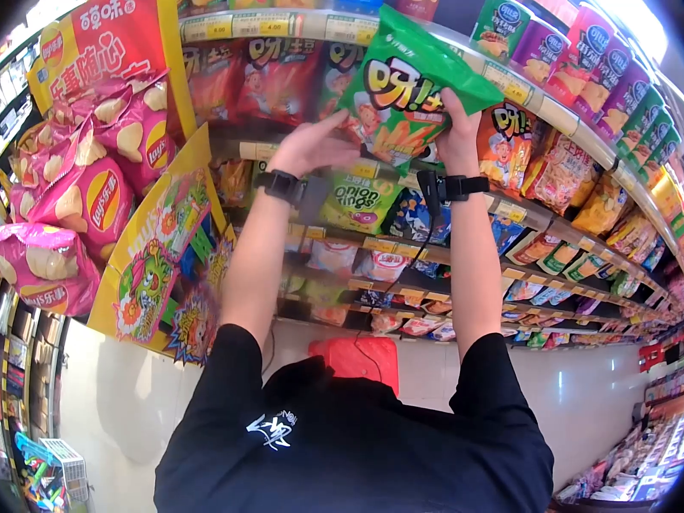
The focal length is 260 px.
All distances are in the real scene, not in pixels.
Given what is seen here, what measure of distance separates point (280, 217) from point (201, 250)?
22.4 cm

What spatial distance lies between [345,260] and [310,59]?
0.599 meters

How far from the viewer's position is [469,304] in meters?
0.321

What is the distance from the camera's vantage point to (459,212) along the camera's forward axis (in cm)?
33.5

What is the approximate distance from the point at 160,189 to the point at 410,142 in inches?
13.66

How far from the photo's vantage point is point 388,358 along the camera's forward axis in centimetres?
97.0

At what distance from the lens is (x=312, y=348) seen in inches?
55.75

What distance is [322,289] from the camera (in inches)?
41.40

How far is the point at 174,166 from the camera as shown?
300 millimetres

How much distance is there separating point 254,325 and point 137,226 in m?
0.202

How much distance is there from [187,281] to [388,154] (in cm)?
44.0

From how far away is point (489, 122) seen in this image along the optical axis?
1.312 feet

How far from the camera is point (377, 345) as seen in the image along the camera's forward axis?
988 millimetres

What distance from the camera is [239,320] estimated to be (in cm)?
29.7

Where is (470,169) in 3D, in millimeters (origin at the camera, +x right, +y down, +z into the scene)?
(173, -117, 310)

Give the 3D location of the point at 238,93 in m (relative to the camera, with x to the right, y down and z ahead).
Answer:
(-0.193, -0.310, 0.400)

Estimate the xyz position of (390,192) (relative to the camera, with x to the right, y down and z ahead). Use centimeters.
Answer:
(9.5, -12.7, 50.3)
